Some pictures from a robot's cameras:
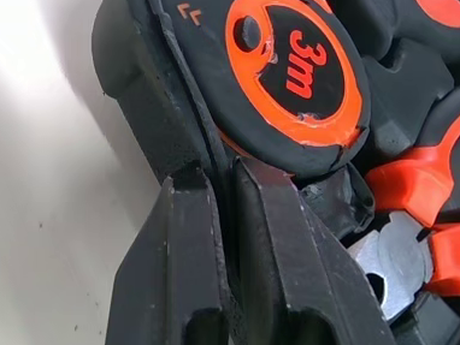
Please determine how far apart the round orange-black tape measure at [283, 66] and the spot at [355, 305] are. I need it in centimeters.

6.6 centimetres

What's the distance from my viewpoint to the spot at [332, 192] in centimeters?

11.8 centimetres

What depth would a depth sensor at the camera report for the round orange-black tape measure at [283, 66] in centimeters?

11.5 centimetres

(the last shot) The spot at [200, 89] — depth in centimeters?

10.0 centimetres

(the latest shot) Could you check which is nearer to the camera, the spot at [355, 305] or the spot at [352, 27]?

the spot at [355, 305]

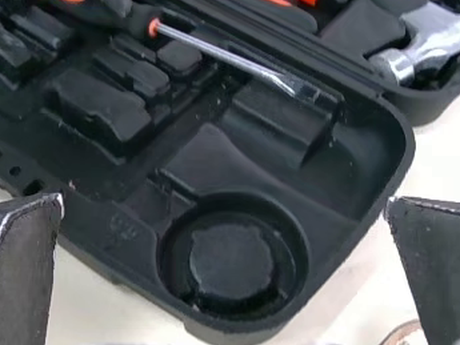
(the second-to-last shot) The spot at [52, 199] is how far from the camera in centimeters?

11.7 centimetres

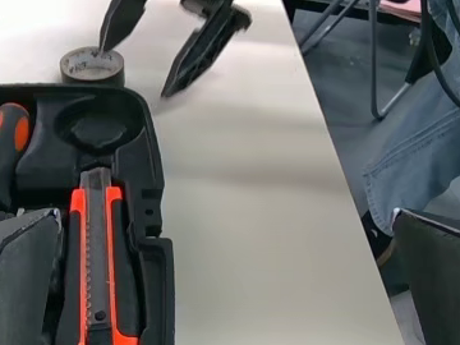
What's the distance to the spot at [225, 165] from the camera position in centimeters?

35.3 centimetres

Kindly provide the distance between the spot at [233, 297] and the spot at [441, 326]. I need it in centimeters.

19.2 centimetres

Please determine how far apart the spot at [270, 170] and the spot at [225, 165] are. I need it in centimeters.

3.1 centimetres

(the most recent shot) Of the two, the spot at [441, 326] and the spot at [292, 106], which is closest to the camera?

the spot at [441, 326]

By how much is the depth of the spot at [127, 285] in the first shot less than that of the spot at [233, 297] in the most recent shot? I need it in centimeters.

20.5 centimetres

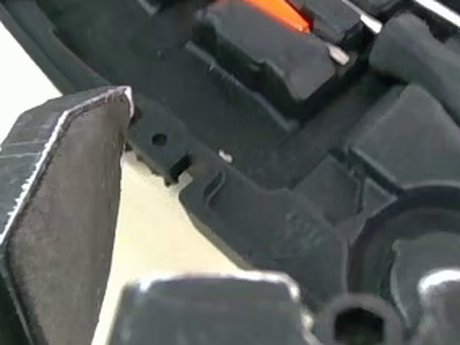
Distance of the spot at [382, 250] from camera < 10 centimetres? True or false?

false

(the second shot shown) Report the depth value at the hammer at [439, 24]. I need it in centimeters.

29.1 centimetres

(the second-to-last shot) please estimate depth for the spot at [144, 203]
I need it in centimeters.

26.8 centimetres

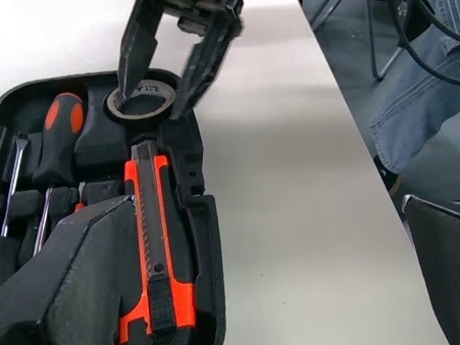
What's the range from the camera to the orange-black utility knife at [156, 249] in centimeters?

21.9 centimetres

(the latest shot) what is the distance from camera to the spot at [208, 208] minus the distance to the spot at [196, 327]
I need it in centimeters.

3.7 centimetres

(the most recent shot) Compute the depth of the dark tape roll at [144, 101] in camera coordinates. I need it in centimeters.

30.5 centimetres

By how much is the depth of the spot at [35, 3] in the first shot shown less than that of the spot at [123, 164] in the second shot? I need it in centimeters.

11.0 centimetres

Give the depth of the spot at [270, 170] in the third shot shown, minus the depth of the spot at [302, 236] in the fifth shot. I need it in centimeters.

10.2 centimetres

